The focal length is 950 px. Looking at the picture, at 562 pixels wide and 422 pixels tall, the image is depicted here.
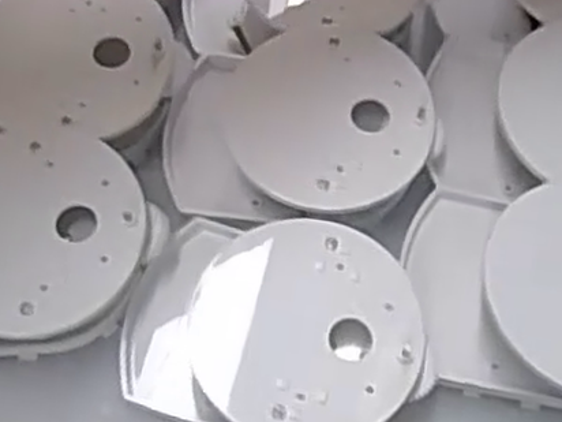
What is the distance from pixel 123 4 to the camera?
30.9cm

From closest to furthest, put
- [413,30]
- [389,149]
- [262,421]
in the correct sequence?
[262,421]
[389,149]
[413,30]

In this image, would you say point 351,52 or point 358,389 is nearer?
point 358,389

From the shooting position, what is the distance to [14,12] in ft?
1.011

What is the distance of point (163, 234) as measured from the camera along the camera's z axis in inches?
11.24

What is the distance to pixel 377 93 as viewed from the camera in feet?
0.977

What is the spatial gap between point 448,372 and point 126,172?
0.363ft

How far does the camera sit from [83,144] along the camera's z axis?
28.7cm

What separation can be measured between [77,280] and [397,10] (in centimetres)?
13.4

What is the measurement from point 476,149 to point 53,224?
0.137 m

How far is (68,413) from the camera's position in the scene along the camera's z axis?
11.15 inches

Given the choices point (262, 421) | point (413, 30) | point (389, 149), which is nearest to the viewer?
point (262, 421)

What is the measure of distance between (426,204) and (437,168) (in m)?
0.012

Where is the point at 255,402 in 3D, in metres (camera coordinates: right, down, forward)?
(-0.007, 0.050, 0.254)

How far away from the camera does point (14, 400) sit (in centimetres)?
28.5

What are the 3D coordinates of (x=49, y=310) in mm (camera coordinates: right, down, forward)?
(-64, 28, 265)

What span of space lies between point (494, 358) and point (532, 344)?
0.022 meters

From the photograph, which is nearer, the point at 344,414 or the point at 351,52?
the point at 344,414

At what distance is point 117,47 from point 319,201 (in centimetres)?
8.4

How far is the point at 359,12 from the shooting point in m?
0.310

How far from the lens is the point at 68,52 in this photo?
11.88 inches

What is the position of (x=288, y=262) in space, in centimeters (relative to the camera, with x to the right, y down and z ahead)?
(0.2, 1.5, 27.5)
